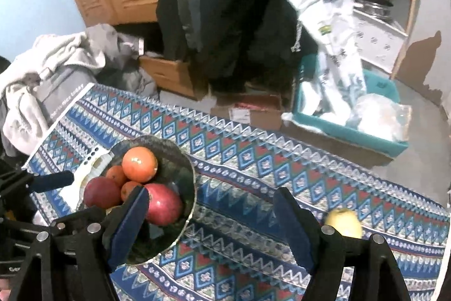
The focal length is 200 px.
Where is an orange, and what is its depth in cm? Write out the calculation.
Position in the image: (139, 163)
Endpoints: (126, 151), (152, 177)
Size in pixels = sqrt((152 - 126)^2 + (177 - 151)^2) = 37 px
Real size: about 6.6 cm
Depth = focal length * real size / size in pixels = 200 * 6.6 / 37 = 35.7 cm
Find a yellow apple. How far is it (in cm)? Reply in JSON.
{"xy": [344, 220], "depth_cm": 21.3}
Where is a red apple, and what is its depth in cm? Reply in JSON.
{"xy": [166, 206], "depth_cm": 27.0}
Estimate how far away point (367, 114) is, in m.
0.38
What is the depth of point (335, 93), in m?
0.42
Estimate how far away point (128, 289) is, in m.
0.23
